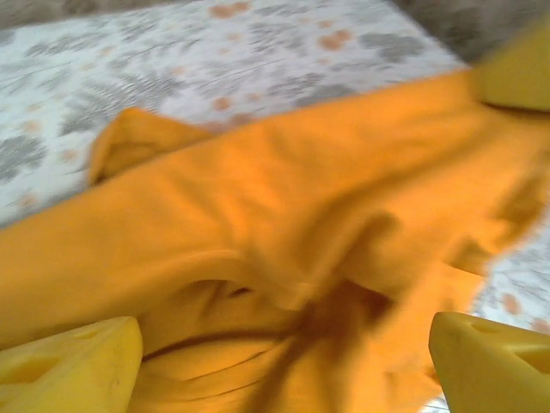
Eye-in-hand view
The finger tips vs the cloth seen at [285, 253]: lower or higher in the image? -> lower
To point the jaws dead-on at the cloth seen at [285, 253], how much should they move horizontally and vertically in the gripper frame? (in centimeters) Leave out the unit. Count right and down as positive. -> 0.2, 3.1
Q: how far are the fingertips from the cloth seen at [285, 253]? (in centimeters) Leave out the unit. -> 9.1
